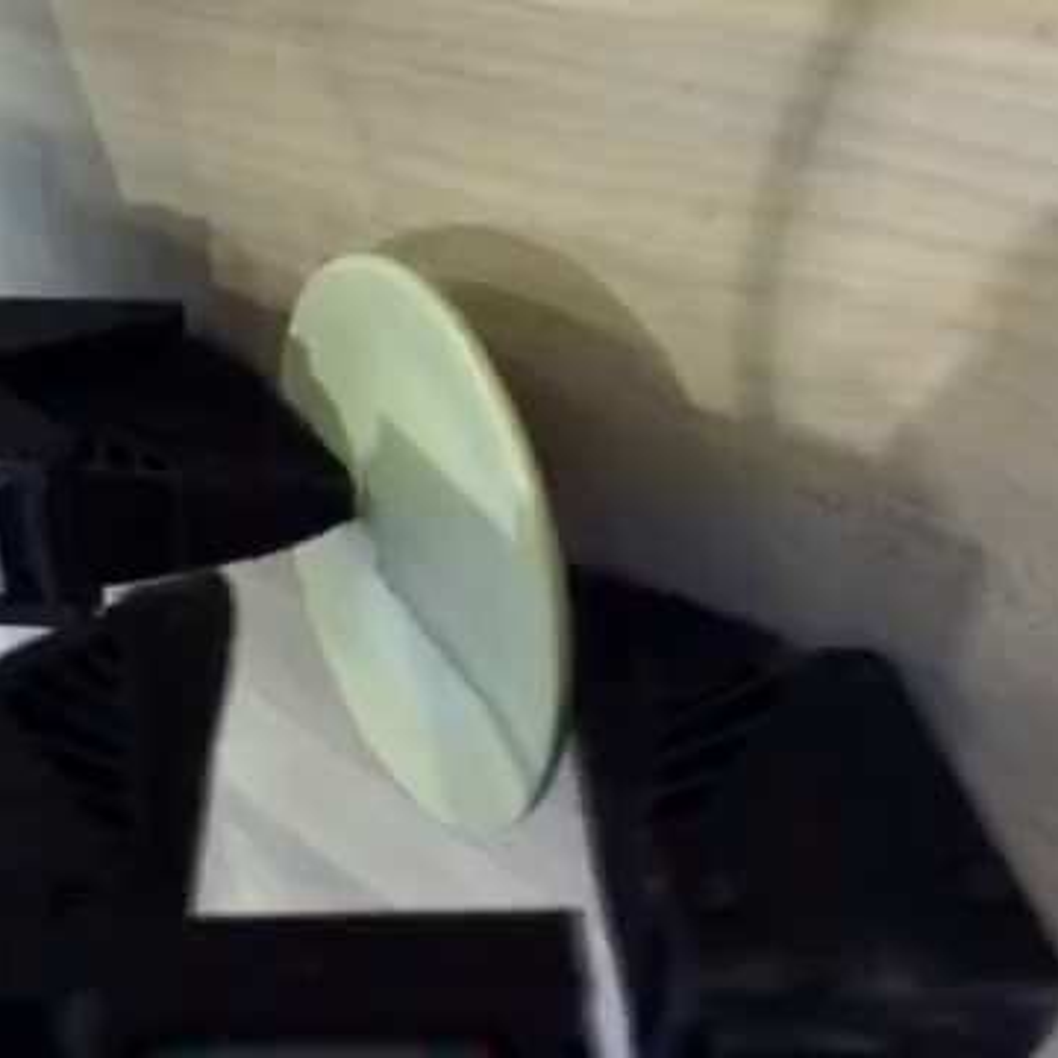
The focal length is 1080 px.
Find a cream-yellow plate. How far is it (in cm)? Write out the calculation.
Position in the image: (433, 583)
Opposite edges: (347, 257), (499, 828)
Span in the image = √((499 - 347)² + (828 - 257)²) = 591 px
Physical span ≈ 11.1 cm
Distance from the camera = focal length × physical span / span in the image = 1080 × 11.1 / 591 = 20.3 cm
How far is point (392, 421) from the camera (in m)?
0.21
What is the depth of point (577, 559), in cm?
21.9
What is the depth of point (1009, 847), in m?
0.18
